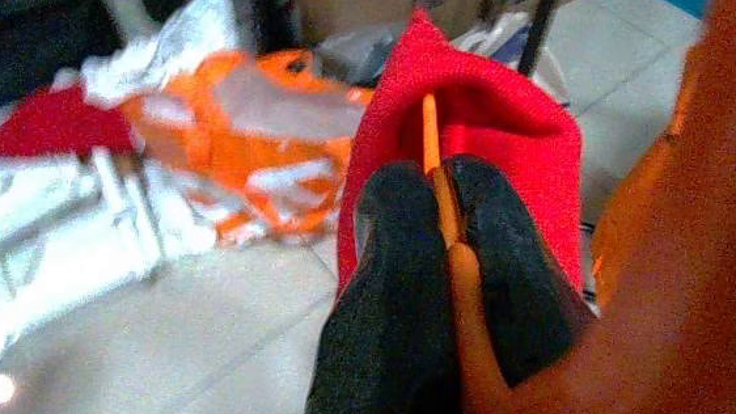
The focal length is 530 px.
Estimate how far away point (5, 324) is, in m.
0.778
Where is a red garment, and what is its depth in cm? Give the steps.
Pixel: (496, 117)
Edge pixels: (352, 152), (578, 148)
Size in pixels = √((578 − 352)² + (152 − 148)²) = 226 px
Real size ≈ 5.6 cm
Distance = focal length × real size ÷ size in pixels = 530 × 5.6 ÷ 226 = 13.1 cm
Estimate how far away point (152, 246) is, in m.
0.846
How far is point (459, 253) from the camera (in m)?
0.067
